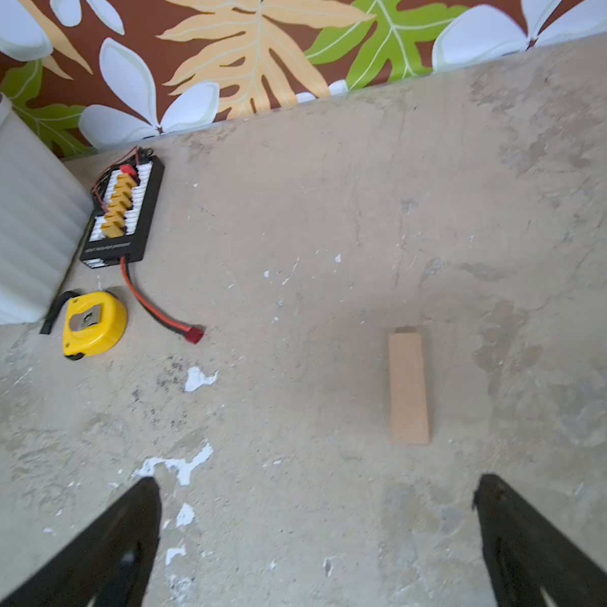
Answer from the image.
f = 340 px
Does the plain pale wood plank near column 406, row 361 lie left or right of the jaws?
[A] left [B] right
B
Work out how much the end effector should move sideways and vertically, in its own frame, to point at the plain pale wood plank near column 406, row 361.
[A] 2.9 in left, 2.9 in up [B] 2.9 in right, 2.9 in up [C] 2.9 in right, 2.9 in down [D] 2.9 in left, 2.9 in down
C
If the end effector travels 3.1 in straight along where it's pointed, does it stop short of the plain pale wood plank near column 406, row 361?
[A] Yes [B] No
A
